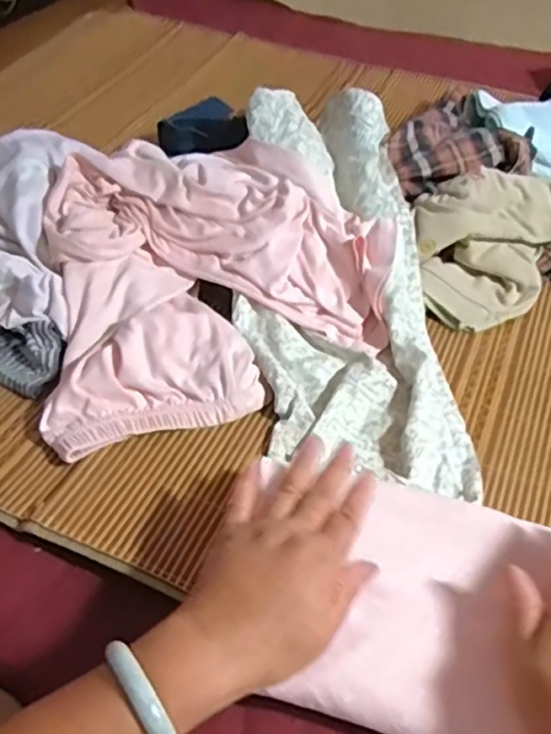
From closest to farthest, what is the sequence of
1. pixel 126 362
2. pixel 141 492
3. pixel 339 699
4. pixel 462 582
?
pixel 339 699 < pixel 462 582 < pixel 141 492 < pixel 126 362

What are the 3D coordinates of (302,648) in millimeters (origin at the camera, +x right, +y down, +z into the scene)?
(15, 161, 376)

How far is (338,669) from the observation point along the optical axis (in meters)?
0.412

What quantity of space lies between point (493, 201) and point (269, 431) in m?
0.372

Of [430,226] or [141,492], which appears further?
[430,226]

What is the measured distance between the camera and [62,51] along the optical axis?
1.050 meters

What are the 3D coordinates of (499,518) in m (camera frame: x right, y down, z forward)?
(0.158, 0.108, 0.479)

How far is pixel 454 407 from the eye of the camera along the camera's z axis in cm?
62.3

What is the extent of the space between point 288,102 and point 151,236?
0.738ft

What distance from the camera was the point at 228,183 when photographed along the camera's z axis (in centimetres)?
72.0

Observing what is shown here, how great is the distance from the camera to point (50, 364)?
0.611 m

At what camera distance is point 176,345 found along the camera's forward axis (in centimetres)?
60.2

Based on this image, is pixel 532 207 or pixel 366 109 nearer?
pixel 532 207

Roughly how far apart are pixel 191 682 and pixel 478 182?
60.6 cm

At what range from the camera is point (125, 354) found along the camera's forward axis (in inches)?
23.24

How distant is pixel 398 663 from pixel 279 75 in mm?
953

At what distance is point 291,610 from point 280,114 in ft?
1.854

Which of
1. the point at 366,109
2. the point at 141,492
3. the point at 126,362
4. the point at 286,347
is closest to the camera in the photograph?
the point at 141,492

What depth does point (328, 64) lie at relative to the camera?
1134mm

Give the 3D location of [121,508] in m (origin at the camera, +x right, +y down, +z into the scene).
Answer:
(-0.121, 0.112, 0.514)

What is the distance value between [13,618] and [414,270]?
0.500 metres

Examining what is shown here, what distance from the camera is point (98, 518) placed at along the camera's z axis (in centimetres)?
50.4

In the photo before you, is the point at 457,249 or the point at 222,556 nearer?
the point at 222,556
